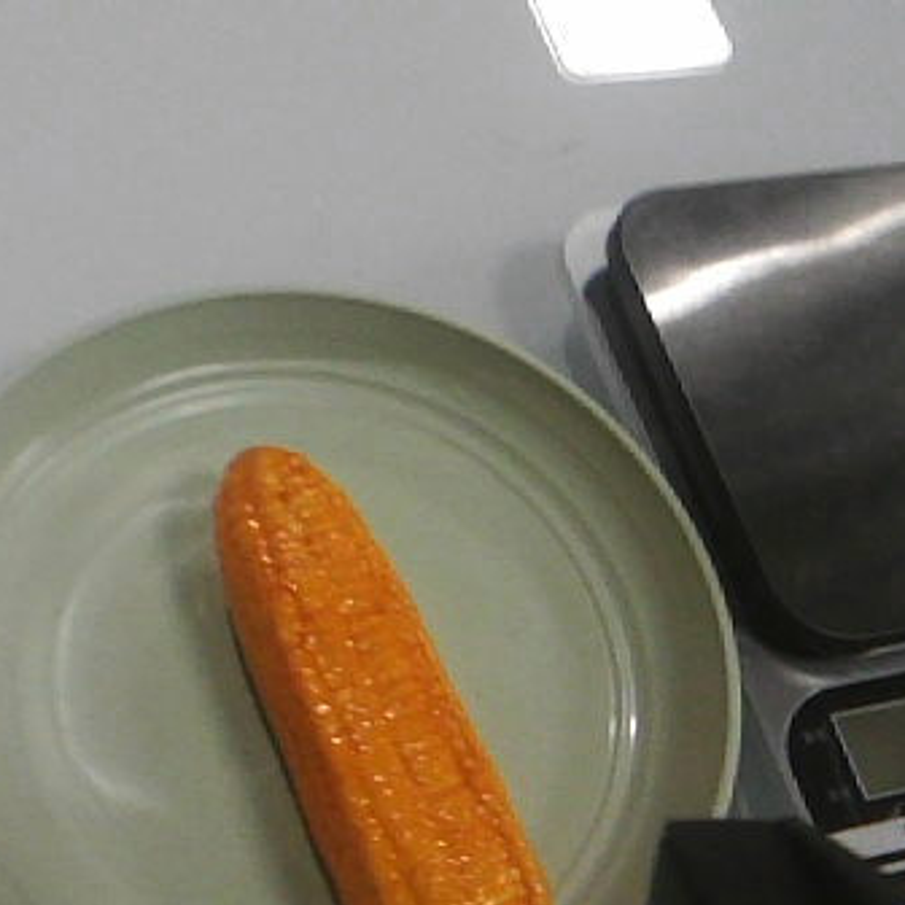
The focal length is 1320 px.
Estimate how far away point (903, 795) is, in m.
0.31
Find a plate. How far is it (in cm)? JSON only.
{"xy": [87, 787], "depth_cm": 29.9}
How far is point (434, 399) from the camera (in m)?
0.36
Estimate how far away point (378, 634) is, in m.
0.28
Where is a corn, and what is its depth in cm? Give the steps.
Location: (434, 874)
Edge pixels: (287, 769), (456, 692)
Size in the image = sqrt((456 - 287)^2 + (769 - 692)^2) = 186 px
Real size ≈ 3.9 cm
Depth = focal length * real size / size in the image = 1320 * 3.9 / 186 = 27.7 cm
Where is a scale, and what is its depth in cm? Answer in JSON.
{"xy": [884, 383], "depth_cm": 34.5}
